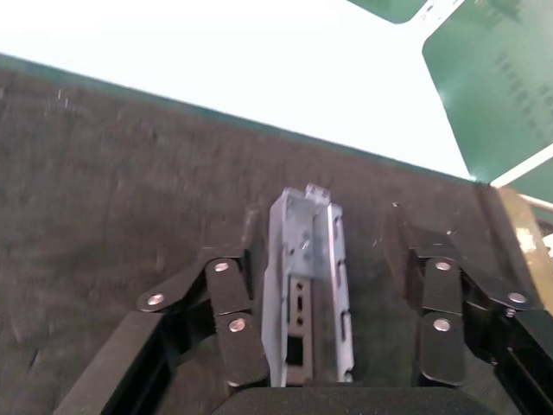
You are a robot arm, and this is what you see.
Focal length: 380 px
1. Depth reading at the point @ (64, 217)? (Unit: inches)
~6.4 in
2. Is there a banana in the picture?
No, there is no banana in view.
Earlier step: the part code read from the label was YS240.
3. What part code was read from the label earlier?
YS240
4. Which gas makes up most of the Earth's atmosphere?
Nitrogen
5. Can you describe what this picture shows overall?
A black two-fingered gripper is open on either side of a long, silvery metal part with slots and holes in it. The part is on a dark, worn surface. Beyond it are a bright white area and some green surfaces.
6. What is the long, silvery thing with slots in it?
It is a metal part that looks like a slotted rail or bracket.
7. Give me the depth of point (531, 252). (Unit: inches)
~11.4 in
